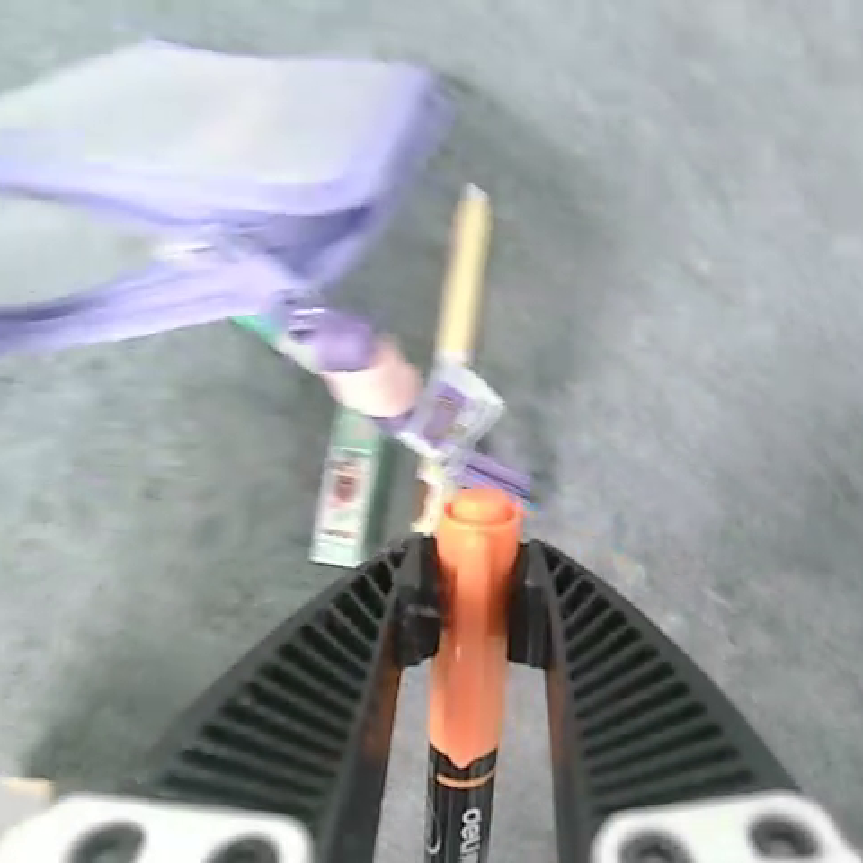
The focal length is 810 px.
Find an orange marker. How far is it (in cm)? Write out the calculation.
Position in the image: (477, 531)
Edges: (432, 672), (504, 679)
Size in pixels = √((504 - 432)² + (679 - 672)²) = 72 px
Real size ≈ 1.1 cm
Distance from the camera = focal length × real size / size in pixels = 810 × 1.1 / 72 = 12.4 cm
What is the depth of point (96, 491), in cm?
32.2
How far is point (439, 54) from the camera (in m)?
0.346
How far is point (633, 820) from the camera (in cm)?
7.5
